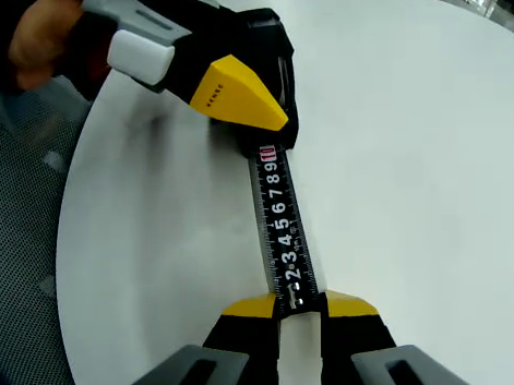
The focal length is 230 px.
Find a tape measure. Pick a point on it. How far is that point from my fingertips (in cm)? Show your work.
Where the fingertips would meet: pixel (298, 290), depth ≈ 12.5 cm
Tape measure: pixel (285, 247), depth ≈ 11.5 cm
Ahead = object depth - fingertip depth = 11.5 - 12.5 = -1.0 cm
Right of the fingertips ≈ -0.7 cm
Down from the fingertips ≈ -3.0 cm
Straight-line distance = √(ahead² + right² + down²) = √((-1.0)² + (-0.7)² + (-3.0)²) = 3.2 cm
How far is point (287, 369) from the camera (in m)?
0.105
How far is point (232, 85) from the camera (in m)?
0.100
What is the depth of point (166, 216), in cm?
14.7
